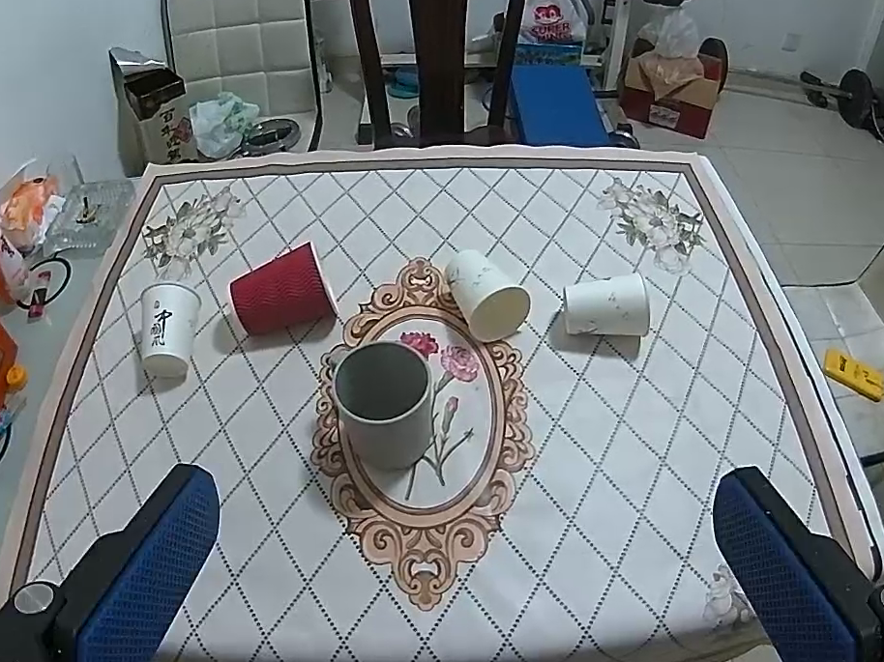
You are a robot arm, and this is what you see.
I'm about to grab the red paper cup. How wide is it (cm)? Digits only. 7.4
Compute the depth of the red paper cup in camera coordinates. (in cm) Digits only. 60.7
